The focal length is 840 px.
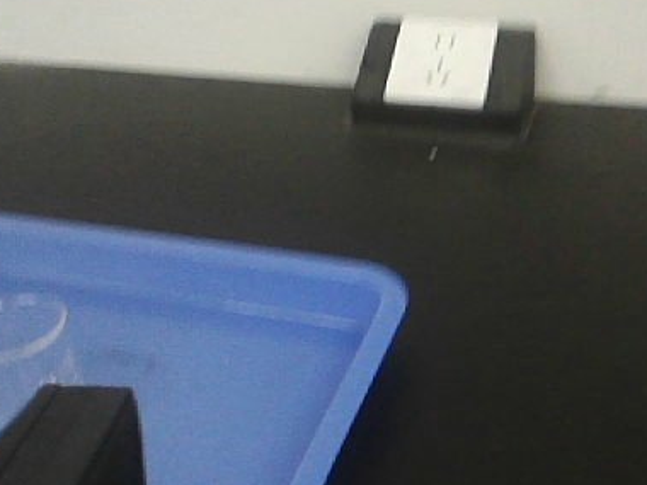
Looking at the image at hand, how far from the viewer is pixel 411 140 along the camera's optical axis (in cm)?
68.9

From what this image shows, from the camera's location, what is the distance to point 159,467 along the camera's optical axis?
414mm

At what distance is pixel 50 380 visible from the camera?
45.2 centimetres

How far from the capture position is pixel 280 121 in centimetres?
74.2

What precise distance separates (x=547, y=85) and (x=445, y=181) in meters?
0.177

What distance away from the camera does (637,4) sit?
66.7 cm

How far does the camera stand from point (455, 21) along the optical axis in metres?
0.723

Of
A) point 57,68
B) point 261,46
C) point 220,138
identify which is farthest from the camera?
point 57,68

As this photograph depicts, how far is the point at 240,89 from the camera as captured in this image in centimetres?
81.1

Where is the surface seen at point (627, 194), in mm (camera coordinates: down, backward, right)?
(-34, -585, 218)

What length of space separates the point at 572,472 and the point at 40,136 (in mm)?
547

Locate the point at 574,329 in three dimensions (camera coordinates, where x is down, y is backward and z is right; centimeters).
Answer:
(5.0, -47.0, 14.3)

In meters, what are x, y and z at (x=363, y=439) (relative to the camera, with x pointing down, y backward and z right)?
(0.097, -0.415, 0.020)

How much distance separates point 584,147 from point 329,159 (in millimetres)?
204

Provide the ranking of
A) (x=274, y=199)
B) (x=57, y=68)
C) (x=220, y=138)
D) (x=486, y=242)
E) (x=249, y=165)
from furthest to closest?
(x=57, y=68) > (x=220, y=138) > (x=249, y=165) > (x=274, y=199) > (x=486, y=242)

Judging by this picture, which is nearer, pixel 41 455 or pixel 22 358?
pixel 41 455

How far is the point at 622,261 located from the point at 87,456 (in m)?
0.476

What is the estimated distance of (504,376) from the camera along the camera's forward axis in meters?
0.444

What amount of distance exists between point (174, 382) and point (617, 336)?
24.5 cm

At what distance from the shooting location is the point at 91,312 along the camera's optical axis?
52.4cm

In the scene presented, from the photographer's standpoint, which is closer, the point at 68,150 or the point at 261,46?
the point at 68,150

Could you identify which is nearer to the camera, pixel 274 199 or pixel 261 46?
pixel 274 199
